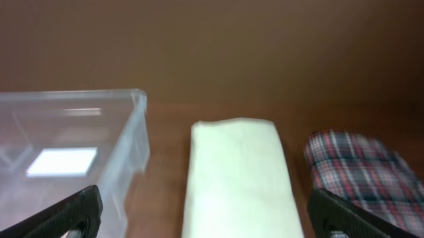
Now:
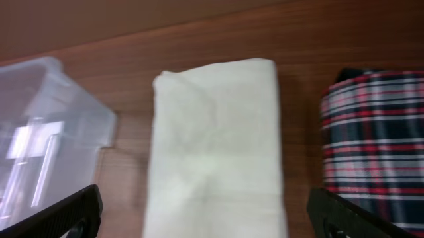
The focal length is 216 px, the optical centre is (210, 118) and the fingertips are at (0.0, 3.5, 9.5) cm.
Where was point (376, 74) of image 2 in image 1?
[331, 129]
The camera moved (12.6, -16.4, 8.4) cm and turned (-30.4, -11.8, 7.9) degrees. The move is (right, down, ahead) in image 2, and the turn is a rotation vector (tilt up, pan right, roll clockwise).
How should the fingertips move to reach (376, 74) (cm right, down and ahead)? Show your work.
Match in image 1: (331, 129)
Lens distortion: small
Without the rotation = (331, 129) rotated by (30.4, 11.8, -7.9) degrees = (418, -32)
Shift in y = -32 - 74 = -106 px
Pixels from centre = -32 - 118 = -150 px
Depth = (focal length * move down - pixels from centre * move ahead) / shift = (216 * (-16.4) - (-150) * 8.4) / (-106) = (-3542.4 - (-1260)) / (-106) = -2282.4 / (-106) = 21.5 cm
Right of the camera ≈ 16.8 cm
Down from the camera ≈ -4.4 cm
From the fingertips = (right, down, depth) - fingertips = (16.8, -4.4, 21.5) - (0.0, 3.5, 9.5) = (16.8, -7.9, 12.0) cm
Would closing now pinch that exact spot? no
